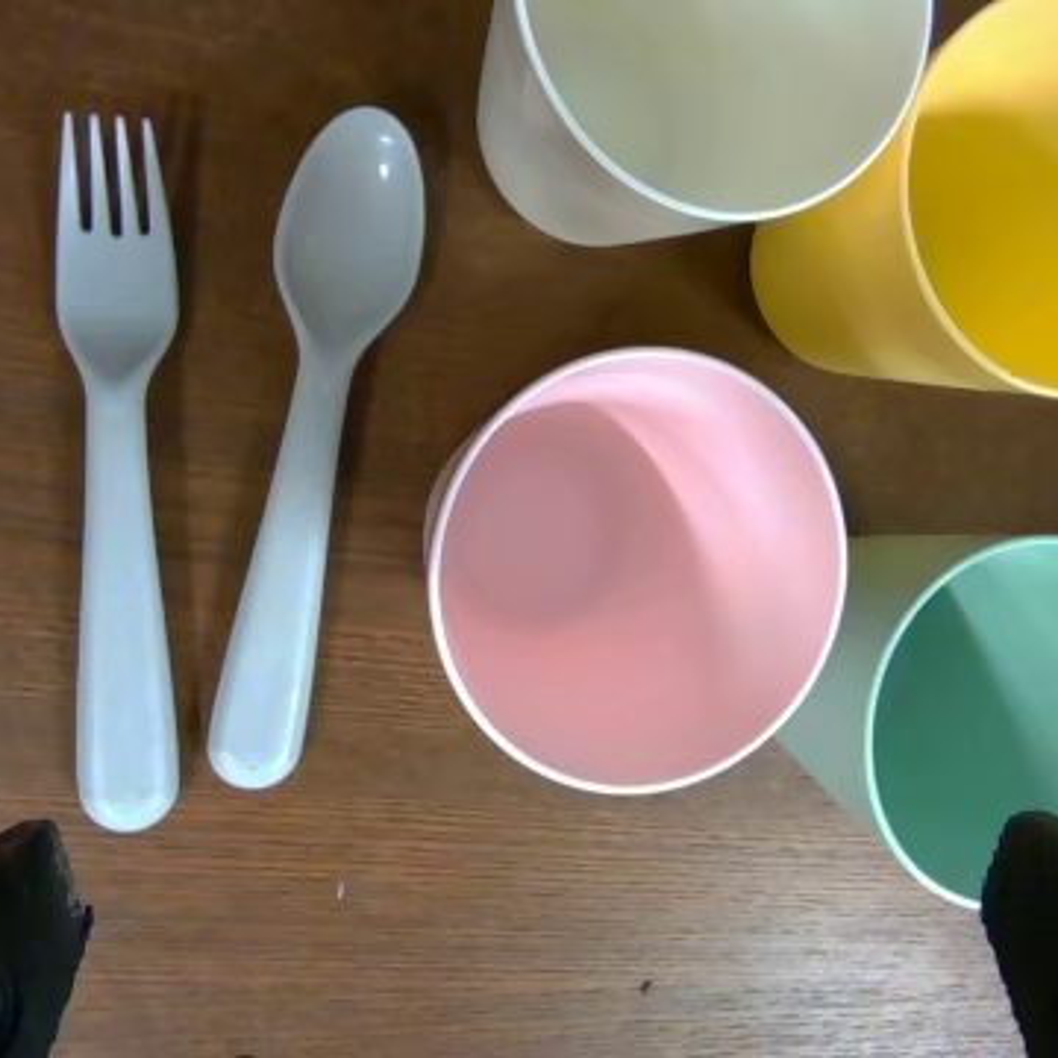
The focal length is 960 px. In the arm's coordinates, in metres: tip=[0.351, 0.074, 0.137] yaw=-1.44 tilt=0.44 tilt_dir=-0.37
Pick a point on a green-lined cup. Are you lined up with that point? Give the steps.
Green-lined cup: pixel (1000, 700)
Spot straight below the gripper: (452, 704)
Gap right in the picture ≈ 0.140 m
Gap up in the picture ≈ -0.017 m
Picture right, in the arm's axes = (cos(yaw), sin(yaw)) = (cos(-1.44), sin(-1.44)) = (0.130, -0.991)
Picture up, in the arm's axes = (-sin(yaw), cos(yaw)) = (0.991, 0.130)
Move = gap right × picture right + gap up × picture up = 0.140 × (0.130, -0.991) + (-0.017) × (0.991, 0.130) = (0.001, -0.141) m
Goal = tip + move = (0.351, 0.074) + (0.001, -0.141) = (0.352, -0.067) m
Length of the move = √(0.001² + (-0.141)²) = 0.141 m
Lined up (within 0.02 m)? 0.141 ≥ 0.02, so no
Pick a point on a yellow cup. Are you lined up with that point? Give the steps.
Yellow cup: pixel (1015, 265)
Spot straight below the gripper: (452, 704)
Gap right in the picture ≈ 0.141 m
Gap up in the picture ≈ 0.088 m
Picture right, in the arm's axes = (cos(yaw), sin(yaw)) = (cos(-1.44), sin(-1.44)) = (0.130, -0.991)
Picture up, in the arm's axes = (-sin(yaw), cos(yaw)) = (0.991, 0.130)
Move = gap right × picture right + gap up × picture up = 0.141 × (0.130, -0.991) + 0.088 × (0.991, 0.130) = (0.106, -0.128) m
Goal = tip + move = (0.351, 0.074) + (0.106, -0.128) = (0.457, -0.054) m
Length of the move = √(0.106² + (-0.128)²) = 0.166 m
Lined up (within 0.02 m)? 0.166 ≥ 0.02, so no
